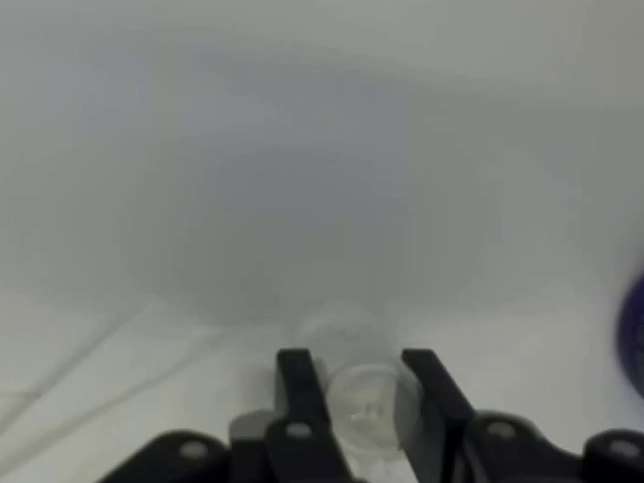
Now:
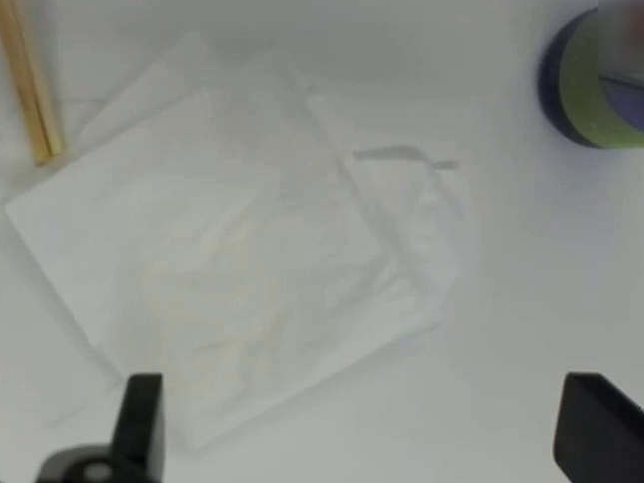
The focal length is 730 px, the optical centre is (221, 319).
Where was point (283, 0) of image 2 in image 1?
[284, 252]
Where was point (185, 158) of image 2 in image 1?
hidden
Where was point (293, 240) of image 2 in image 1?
out of view
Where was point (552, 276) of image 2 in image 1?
out of view
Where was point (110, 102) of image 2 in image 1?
[42, 394]
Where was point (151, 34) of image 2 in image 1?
[98, 303]
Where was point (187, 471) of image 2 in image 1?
out of view
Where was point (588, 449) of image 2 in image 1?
on the gripper
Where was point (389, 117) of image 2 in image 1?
hidden
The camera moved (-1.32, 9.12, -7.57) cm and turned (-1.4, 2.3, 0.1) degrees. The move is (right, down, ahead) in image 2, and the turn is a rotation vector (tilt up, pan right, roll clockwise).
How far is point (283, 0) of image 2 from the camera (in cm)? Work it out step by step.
Same point in image 1: (284, 252)
Lens distortion: small
Corrected for the turn = (284, 252) rotated by (1.4, -2.3, -0.1) degrees = (255, 234)
Parallax in y = 234 - 0 = 234 px
Pixels from centre = 234 - 319 = -85 px
Depth = (focal length * move down - pixels from centre * move ahead) / parallax = (730 * 9.12 - (-85) * (-7.57)) / 234 = (6657.6 - 643.45) / 234 = 6014.15 / 234 = 25.7 cm
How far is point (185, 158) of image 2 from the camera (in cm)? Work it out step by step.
Same point in image 1: hidden, so can't triangulate
Depth ≈ 26.2 cm
